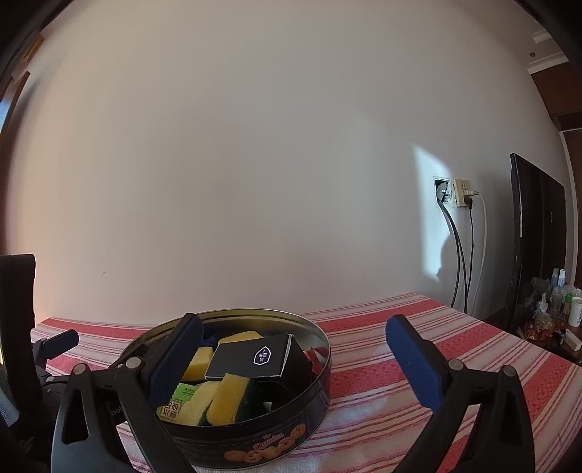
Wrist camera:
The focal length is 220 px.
Give me the depth of the spot at pixel x=148, y=99. Round it.
I'd say 38cm.
I'm trying to tell which is farther from the camera, the spot at pixel x=192, y=288 or the spot at pixel x=310, y=413.
The spot at pixel x=192, y=288 sits farther back.
Under 100cm from the camera, the spot at pixel x=326, y=95?
Yes
If you stretched a string from the spot at pixel x=326, y=95 straight to the spot at pixel x=451, y=183, how long would it be? Round it.
That's roughly 43cm.
Measure the spot at pixel x=192, y=288 to the spot at pixel x=310, y=413, straight line. Round it.
Approximately 38cm.
Using depth, how far is the spot at pixel x=421, y=369 from the spot at pixel x=148, y=99? Round it.
Around 66cm.
does the camera sit more than 100cm from the spot at pixel x=116, y=295
No
At what distance from the camera does the spot at pixel x=451, y=183 appear? Round it.
It's roughly 52cm from the lens.
